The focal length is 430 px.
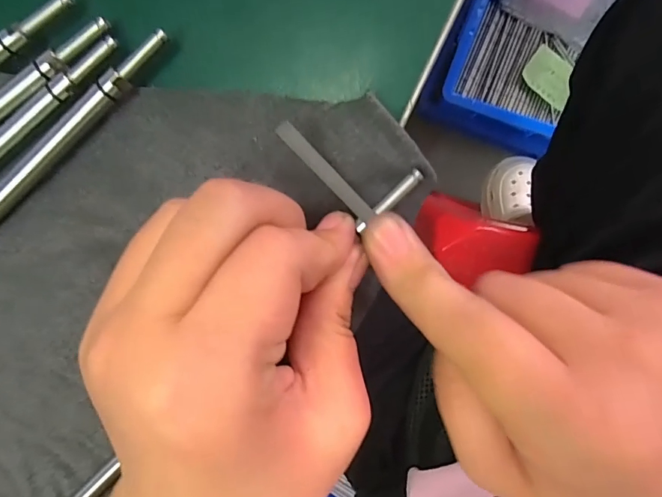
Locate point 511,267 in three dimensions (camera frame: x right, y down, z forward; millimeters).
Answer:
(180, 19, 431)

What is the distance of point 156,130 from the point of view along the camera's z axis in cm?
14.7

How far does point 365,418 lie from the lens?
0.125 m

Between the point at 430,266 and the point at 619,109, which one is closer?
the point at 430,266

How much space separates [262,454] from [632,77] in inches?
14.98

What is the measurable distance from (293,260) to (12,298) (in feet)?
0.410

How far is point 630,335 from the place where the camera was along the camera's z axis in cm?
10.8

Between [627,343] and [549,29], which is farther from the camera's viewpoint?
[549,29]

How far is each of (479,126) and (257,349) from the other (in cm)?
70.5

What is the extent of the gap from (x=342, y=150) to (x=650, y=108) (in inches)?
12.09

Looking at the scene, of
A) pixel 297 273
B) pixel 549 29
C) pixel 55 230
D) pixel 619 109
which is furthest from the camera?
pixel 549 29

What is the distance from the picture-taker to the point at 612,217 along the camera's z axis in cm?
34.6

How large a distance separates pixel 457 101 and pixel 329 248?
1.951ft

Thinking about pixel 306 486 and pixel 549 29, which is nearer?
pixel 306 486

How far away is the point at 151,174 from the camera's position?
0.485 feet

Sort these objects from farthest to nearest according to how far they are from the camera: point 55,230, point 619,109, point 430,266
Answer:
point 619,109 > point 55,230 > point 430,266

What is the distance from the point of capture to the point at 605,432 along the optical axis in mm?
96

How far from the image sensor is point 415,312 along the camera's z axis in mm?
127

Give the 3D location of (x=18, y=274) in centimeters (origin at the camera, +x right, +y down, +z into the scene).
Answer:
(-11.5, 0.9, 15.8)

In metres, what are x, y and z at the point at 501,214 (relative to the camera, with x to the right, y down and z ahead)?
(0.250, -0.050, 0.632)

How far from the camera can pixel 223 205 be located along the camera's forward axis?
0.101 metres

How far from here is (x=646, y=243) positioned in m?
0.330

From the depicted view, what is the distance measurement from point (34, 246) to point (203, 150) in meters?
0.072
